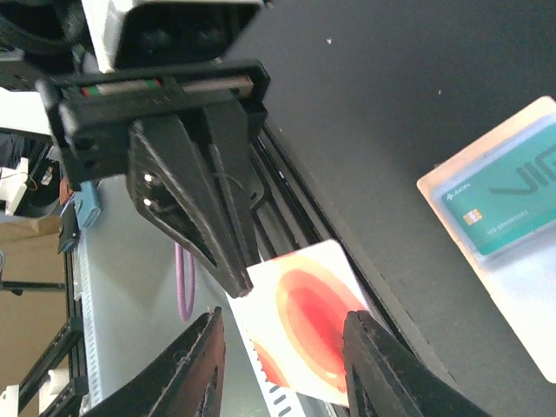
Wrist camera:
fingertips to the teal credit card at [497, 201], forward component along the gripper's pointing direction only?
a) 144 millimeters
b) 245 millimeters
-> a) 144 millimeters
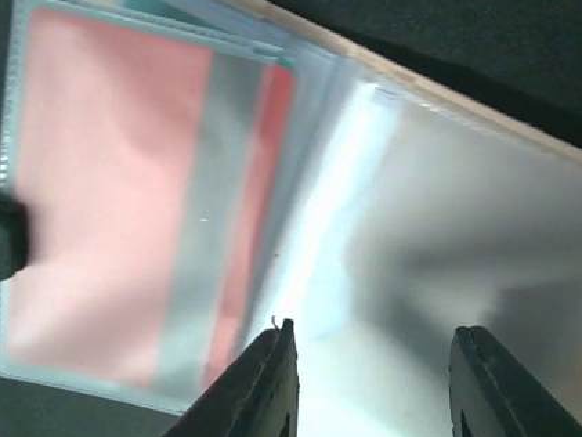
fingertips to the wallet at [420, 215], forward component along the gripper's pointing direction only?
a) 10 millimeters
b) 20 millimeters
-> b) 20 millimeters
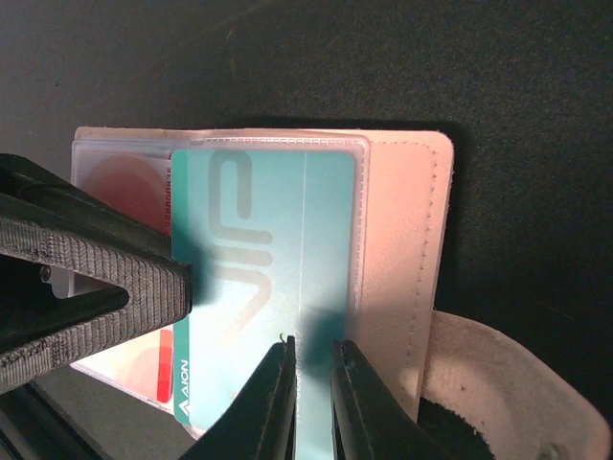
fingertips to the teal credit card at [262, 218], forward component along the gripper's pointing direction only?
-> 20 millimeters.
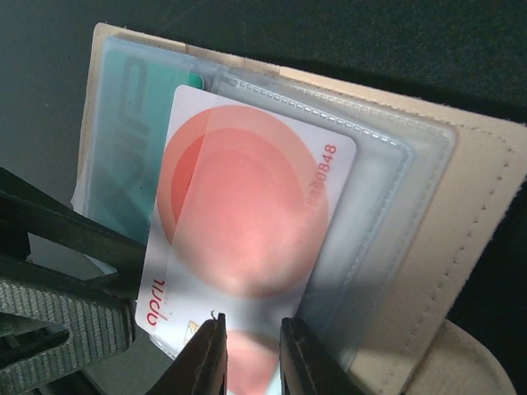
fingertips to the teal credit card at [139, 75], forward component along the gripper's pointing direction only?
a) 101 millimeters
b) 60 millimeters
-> b) 60 millimeters
